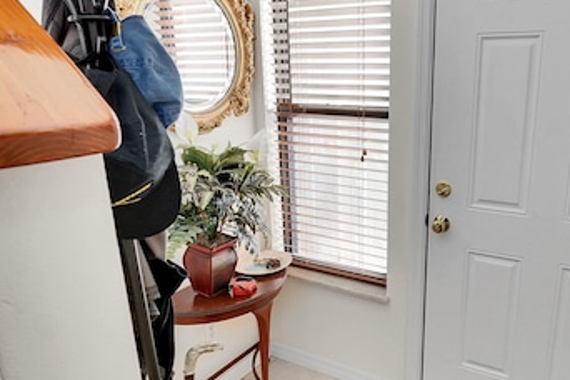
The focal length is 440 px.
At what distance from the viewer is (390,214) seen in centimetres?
184

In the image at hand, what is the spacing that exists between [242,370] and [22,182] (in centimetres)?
211

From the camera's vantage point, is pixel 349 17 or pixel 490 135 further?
pixel 349 17

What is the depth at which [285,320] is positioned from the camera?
7.74ft

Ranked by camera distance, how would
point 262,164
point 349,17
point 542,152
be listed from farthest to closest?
point 262,164, point 349,17, point 542,152

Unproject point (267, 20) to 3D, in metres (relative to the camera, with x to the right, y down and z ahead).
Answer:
(-0.06, -0.77, 2.08)

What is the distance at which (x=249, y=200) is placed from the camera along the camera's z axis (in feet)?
5.39

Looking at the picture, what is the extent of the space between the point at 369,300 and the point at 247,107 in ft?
3.45

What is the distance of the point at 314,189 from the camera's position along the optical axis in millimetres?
2135

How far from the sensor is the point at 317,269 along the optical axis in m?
2.18

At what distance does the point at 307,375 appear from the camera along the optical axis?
227 centimetres

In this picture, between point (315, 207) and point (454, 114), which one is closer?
point (454, 114)

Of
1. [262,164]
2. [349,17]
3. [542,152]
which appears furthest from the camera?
[262,164]

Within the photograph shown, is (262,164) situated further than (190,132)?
Yes

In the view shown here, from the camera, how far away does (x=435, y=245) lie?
1736mm

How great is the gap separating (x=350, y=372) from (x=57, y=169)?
2.00m

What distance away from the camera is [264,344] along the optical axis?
1.99 metres

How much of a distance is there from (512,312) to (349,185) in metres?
0.88

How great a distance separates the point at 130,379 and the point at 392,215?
145 centimetres

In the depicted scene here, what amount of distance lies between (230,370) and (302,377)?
351 mm

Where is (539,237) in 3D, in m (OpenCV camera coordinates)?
(0.94, 0.18, 1.48)

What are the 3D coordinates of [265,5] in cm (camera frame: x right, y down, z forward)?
(-6, -83, 207)

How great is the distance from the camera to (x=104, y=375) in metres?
0.51
